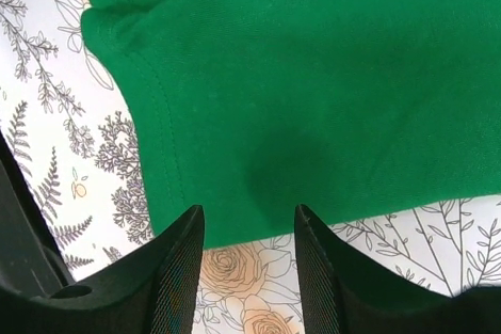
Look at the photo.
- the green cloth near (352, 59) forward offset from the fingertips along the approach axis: 4 centimeters
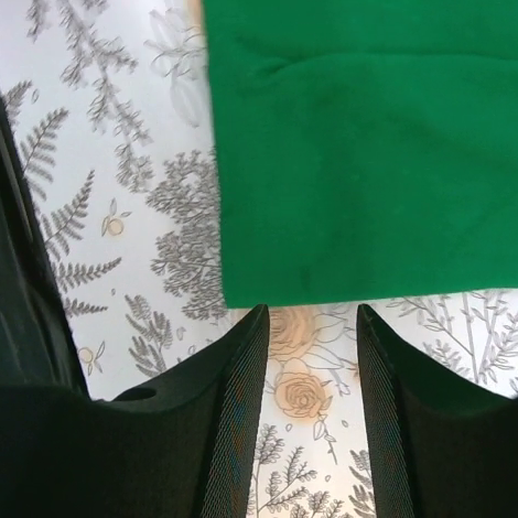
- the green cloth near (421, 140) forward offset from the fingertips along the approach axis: 7 centimeters
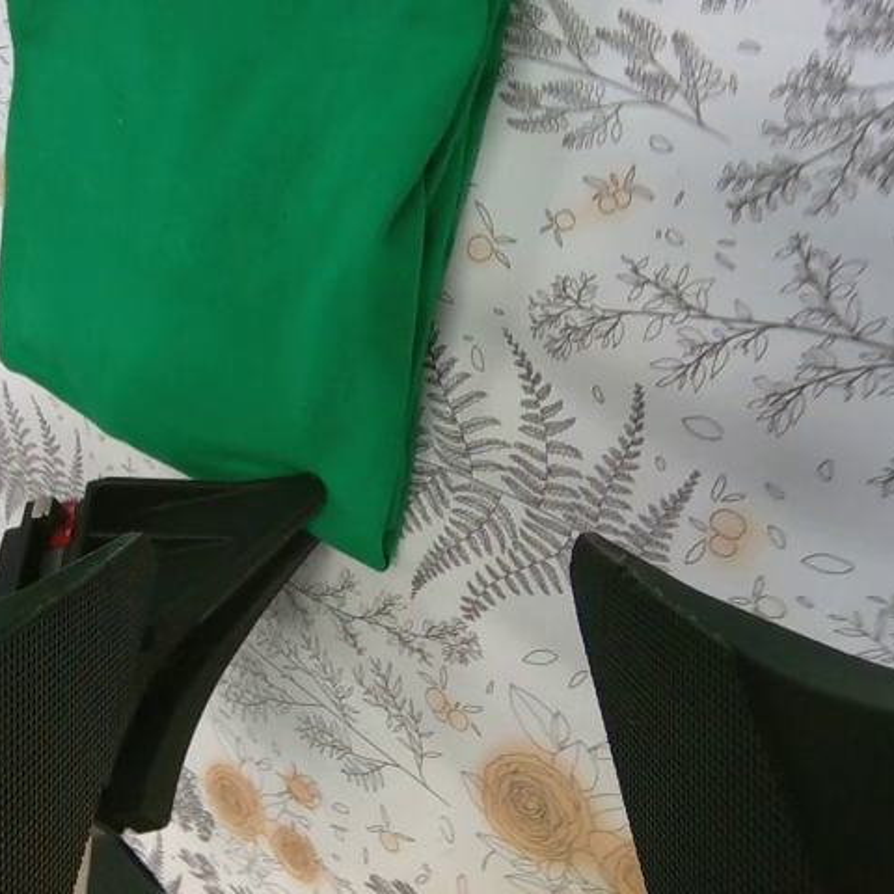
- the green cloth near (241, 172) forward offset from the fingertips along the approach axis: 15 centimeters
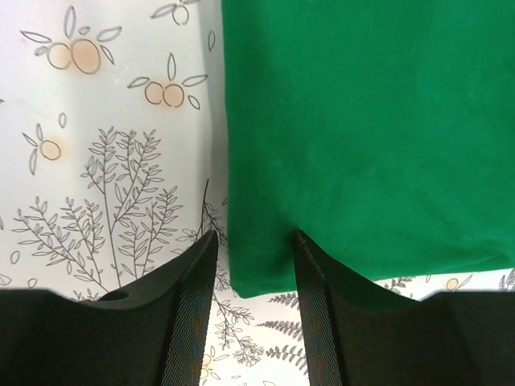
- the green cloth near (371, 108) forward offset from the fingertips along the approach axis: 4 centimeters
